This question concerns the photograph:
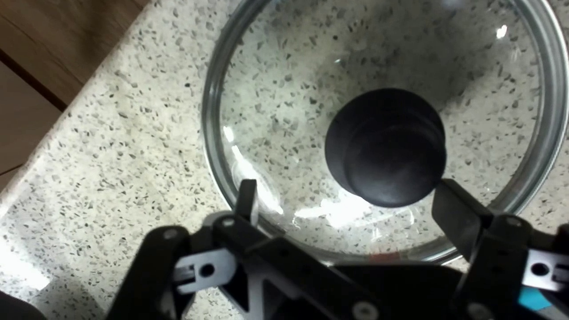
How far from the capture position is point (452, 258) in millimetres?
210

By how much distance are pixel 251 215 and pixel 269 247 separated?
0.034 m

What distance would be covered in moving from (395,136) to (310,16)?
82 millimetres

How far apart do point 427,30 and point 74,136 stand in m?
0.214

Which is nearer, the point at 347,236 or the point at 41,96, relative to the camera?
the point at 347,236

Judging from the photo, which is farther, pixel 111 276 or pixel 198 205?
pixel 111 276

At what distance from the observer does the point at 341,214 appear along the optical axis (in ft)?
0.690

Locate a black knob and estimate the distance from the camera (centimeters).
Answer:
(391, 151), 13.1 centimeters

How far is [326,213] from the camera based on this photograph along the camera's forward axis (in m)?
0.211

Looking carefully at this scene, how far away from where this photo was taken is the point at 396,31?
0.555 feet

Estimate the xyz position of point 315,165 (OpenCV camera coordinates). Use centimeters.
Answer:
(1.8, 0.3, 19.9)

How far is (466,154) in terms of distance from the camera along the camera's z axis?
190mm

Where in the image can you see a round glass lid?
[213,106]

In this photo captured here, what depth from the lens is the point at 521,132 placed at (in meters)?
0.184

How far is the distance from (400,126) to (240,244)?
0.077m

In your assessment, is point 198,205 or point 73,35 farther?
point 73,35

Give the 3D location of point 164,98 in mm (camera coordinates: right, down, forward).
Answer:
(-71, -36, 191)

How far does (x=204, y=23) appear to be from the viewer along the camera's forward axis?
0.175m

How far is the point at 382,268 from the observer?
0.315 ft
